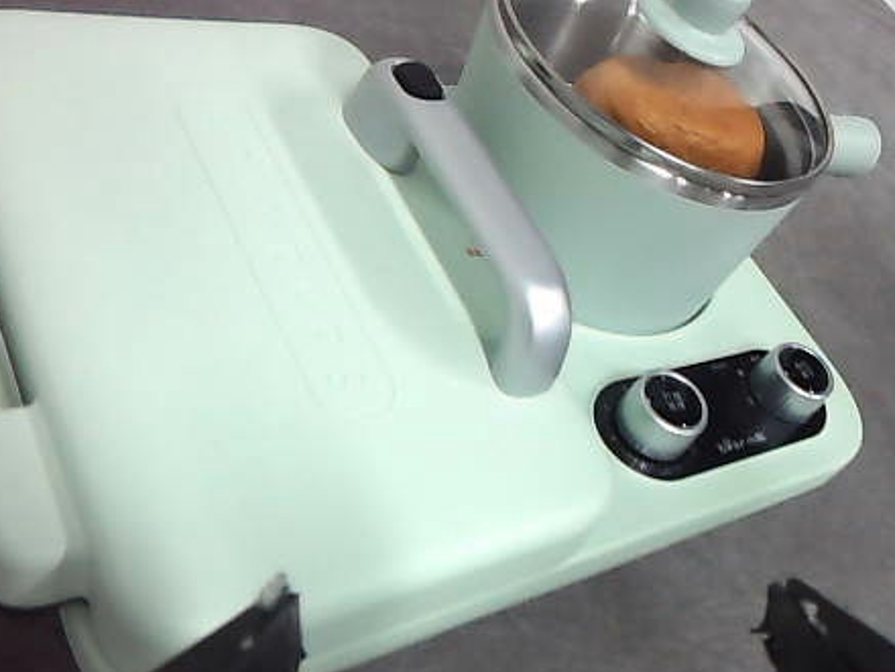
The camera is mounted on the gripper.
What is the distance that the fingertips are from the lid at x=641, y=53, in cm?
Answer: The fingertips are 32.7 centimeters from the lid at x=641, y=53.
